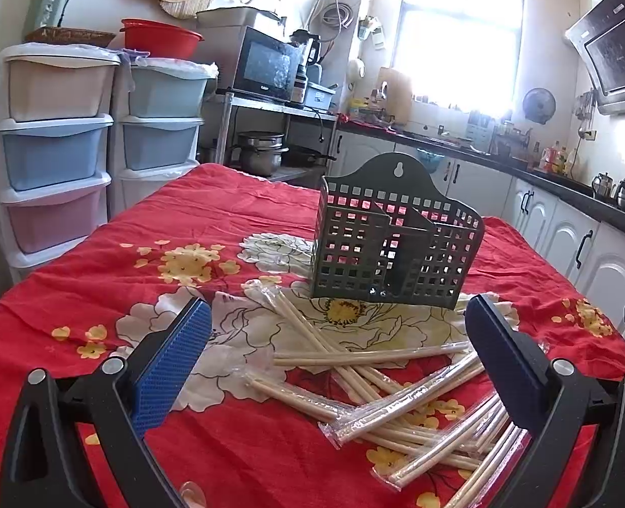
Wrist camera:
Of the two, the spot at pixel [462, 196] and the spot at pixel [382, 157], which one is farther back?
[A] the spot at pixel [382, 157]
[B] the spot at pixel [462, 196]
B
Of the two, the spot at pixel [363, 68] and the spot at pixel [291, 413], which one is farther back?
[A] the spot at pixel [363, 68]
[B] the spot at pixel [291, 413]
A
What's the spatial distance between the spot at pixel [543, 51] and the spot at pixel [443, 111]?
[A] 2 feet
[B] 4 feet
B
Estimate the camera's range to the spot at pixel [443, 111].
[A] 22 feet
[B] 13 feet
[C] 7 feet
C
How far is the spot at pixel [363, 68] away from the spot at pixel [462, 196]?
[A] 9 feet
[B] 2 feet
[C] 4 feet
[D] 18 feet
C
